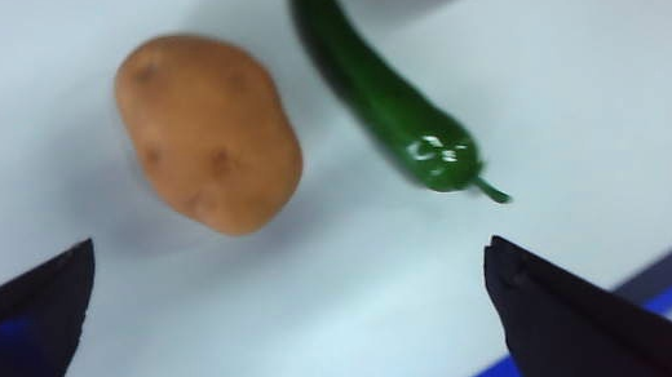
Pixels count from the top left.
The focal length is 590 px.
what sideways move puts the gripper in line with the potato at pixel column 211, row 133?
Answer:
0.030 m left, approximately.
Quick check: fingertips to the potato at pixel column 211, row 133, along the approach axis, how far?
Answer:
0.090 m.
